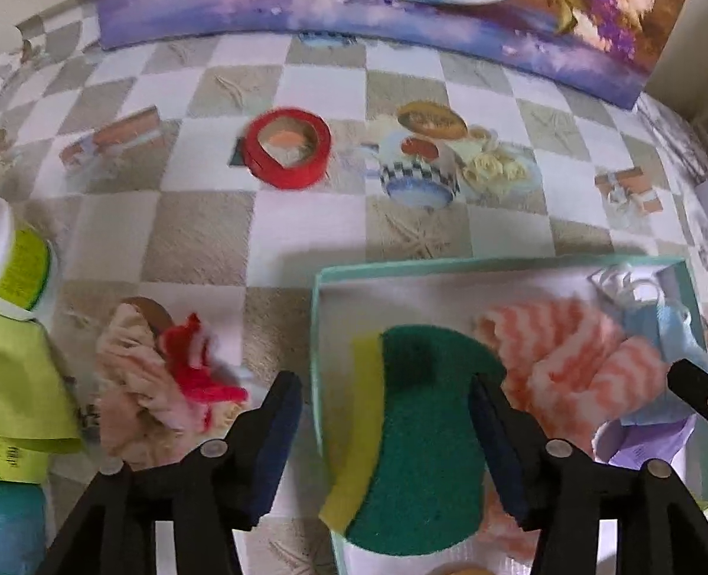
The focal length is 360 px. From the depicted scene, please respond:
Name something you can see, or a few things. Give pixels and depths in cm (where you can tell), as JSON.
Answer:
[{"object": "orange-and-white striped cloth", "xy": [573, 353], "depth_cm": 16.7}, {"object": "teal-rimmed white tray", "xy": [320, 329]}, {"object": "lime cloth", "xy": [7, 371]}, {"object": "red tape roll", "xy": [286, 146], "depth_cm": 22.2}, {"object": "blue face mask", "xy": [662, 324], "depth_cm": 16.8}]

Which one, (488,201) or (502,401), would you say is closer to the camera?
(502,401)

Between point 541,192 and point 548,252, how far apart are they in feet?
0.16

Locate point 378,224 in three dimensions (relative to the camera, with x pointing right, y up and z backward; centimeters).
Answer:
(1.4, 3.7, -21.2)

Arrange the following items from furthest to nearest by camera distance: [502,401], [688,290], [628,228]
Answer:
[628,228] → [688,290] → [502,401]

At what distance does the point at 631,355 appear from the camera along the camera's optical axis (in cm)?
14.0

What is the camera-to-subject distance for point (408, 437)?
0.13 metres

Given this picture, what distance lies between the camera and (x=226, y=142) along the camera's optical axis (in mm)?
219

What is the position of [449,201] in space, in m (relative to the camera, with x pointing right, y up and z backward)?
(0.061, 0.056, -0.222)

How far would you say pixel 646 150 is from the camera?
0.915 ft

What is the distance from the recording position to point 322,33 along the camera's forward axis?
267 mm

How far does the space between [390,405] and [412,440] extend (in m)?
0.02

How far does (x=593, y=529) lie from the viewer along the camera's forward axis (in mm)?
45

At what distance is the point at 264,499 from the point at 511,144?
27.6 centimetres

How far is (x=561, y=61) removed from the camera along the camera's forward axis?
269 millimetres

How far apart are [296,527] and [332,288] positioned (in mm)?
128

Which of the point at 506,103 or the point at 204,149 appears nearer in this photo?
the point at 204,149

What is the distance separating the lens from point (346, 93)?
0.24 metres
